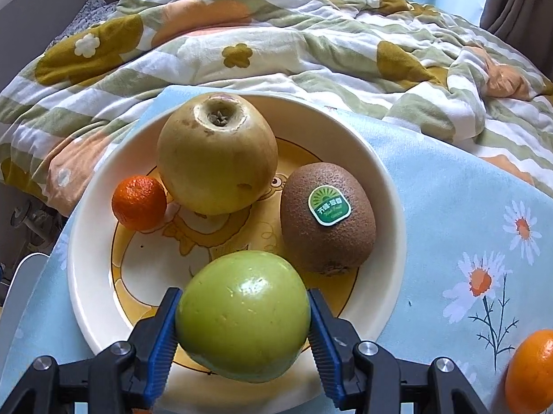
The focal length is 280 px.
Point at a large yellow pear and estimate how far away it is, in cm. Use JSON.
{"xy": [216, 154], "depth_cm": 12.9}
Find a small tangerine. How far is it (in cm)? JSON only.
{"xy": [139, 202], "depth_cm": 15.7}
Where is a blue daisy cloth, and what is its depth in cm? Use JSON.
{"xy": [465, 198], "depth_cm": 15.4}
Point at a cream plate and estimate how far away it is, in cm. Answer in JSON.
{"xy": [84, 270], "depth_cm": 15.4}
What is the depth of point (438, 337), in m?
0.12
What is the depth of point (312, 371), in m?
0.11
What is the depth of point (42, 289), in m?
0.18
